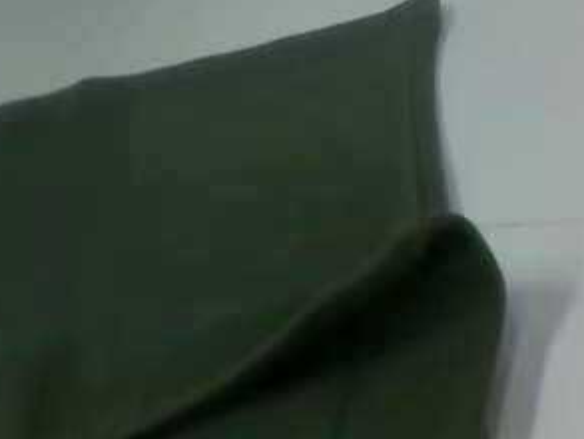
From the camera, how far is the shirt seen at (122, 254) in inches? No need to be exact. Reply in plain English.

About 18 in.

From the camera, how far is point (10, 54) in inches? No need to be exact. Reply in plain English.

About 26 in.

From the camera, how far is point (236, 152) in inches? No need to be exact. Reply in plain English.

About 19 in.

